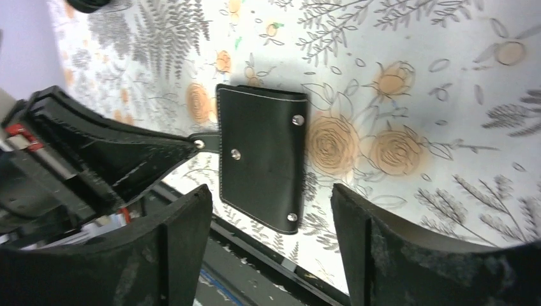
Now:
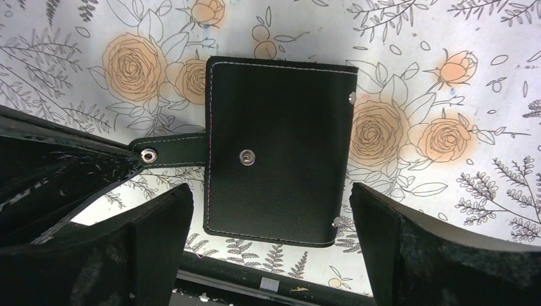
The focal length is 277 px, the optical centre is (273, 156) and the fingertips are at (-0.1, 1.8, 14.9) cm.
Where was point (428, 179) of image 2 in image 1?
[384, 192]
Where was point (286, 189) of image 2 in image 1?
[262, 186]
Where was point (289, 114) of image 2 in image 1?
[259, 131]
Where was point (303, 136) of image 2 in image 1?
[268, 147]
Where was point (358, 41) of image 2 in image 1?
[307, 67]
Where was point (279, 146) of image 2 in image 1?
[254, 150]
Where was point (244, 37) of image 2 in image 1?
[241, 76]
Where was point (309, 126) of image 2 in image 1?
[271, 140]
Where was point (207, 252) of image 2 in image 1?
[241, 227]
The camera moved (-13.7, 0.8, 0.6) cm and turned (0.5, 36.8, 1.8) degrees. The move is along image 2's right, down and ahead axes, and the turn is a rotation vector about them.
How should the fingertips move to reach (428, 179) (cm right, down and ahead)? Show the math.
Match in image 1: (384, 192)
Lens distortion: small
With the camera's turn undone = (384, 192) rotated by (-0.5, -36.8, -1.8) degrees = (200, 192)
Disparity in x = 200 - 428 = -228 px
Pixels from centre = 200 - 273 = -73 px
Depth = (focal length · move right - pixels from centre · move ahead) / disparity = (277 · (-13.7) - (-73) · 0.6) / (-228) = (-3794.9 - (-43.8)) / (-228) = -3751.1 / (-228) = 16.5 cm
Right of the camera = (x - centre x) · depth / focal length = (428 - 273) · 16.5 / 277 = 9.2 cm
Down from the camera = (y - centre y) · depth / focal length = (179 - 156) · 16.5 / 277 = 1.4 cm
Offset = (right, down, depth) - fingertips = (9.2, 1.4, 16.5) - (-0.1, 1.8, 14.9) = (9.3, -0.4, 1.6) cm
Would closing now pinch that exact spot? no
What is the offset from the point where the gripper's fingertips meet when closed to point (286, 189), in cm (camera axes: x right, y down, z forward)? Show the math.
Match in image 1: (262, 186)
Lens distortion: small
With the camera's turn undone = (262, 186) rotated by (-0.5, -36.8, -1.8) degrees = (49, 201)
Disparity in x = 49 - 286 = -237 px
Pixels from centre = 49 - 273 = -224 px
Depth = (focal length · move right - pixels from centre · move ahead) / disparity = (277 · (-13.7) - (-224) · 0.6) / (-237) = (-3794.9 - (-134.4)) / (-237) = -3660.5 / (-237) = 15.4 cm
Right of the camera = (x - centre x) · depth / focal length = (286 - 273) · 15.4 / 277 = 0.7 cm
Down from the camera = (y - centre y) · depth / focal length = (189 - 156) · 15.4 / 277 = 1.8 cm
Offset = (right, down, depth) - fingertips = (0.7, 1.8, 15.4) - (-0.1, 1.8, 14.9) = (0.8, 0.0, 0.5) cm
Would closing now pinch that exact spot? yes
